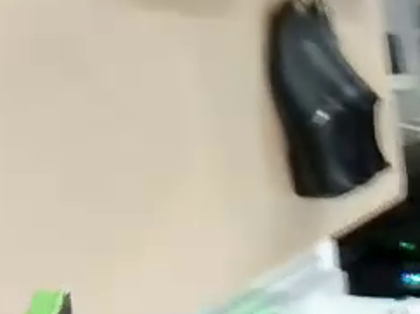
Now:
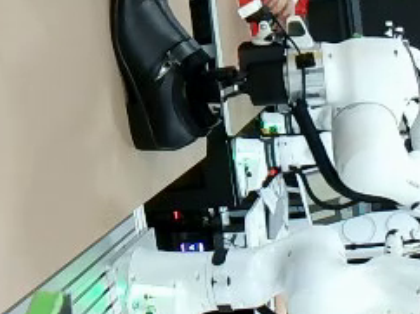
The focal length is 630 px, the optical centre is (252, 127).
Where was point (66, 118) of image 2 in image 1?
[198, 173]
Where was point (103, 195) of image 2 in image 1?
[246, 249]
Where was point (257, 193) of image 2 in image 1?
out of view
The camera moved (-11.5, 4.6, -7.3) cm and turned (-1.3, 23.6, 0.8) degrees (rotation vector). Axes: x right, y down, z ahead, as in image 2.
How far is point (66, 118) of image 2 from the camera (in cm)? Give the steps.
Same point in image 1: (198, 173)
Lens distortion: too large to triangulate
Depth ≈ 64.9 cm
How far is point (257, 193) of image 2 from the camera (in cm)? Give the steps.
Same point in image 1: out of view, so can't triangulate
Depth ≈ 241.4 cm
